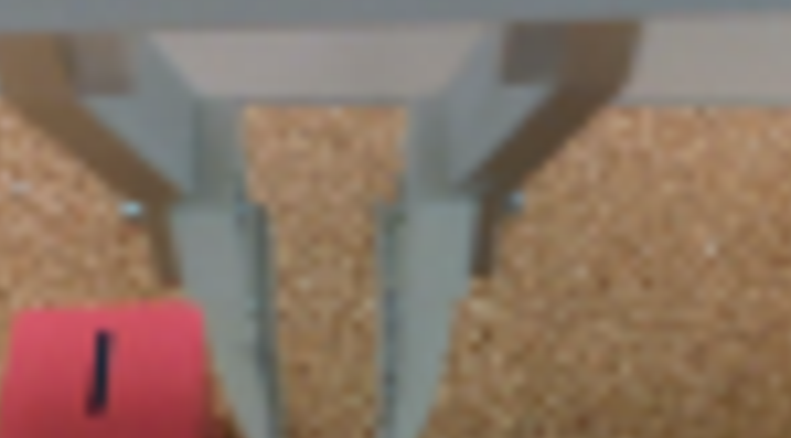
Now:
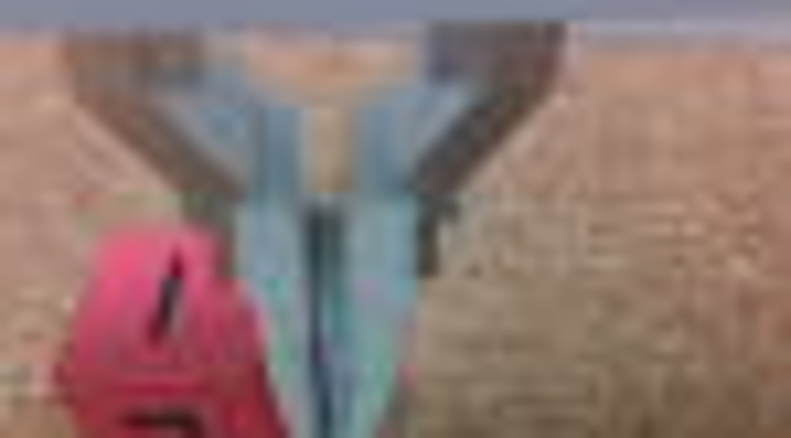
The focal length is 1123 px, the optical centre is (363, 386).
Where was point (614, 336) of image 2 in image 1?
[369, 370]
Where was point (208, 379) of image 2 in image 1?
moved
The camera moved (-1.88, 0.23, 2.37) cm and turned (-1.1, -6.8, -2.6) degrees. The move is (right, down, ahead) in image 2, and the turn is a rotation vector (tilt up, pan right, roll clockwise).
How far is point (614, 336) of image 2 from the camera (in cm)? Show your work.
Same point in image 1: (369, 370)
Lens distortion: small
With the camera's turn undone = (369, 370) rotated by (1.1, 6.8, 2.6) degrees = (504, 352)
Parallax in x = 504 − 614 = -110 px
Pixels from centre = 504 − 363 = 141 px
Depth = (focal length × move right − pixels from centre × move ahead) ÷ parallax = (1123 × (-1.88) − 141 × 2.37) ÷ (-110) = (-2111.24 − 334.17) ÷ (-110) = -2445.41 ÷ (-110) = 22.2 cm
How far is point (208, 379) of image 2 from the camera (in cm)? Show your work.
Same point in image 1: it moved, so can't triangulate
Estimated depth ≈ 16.4 cm
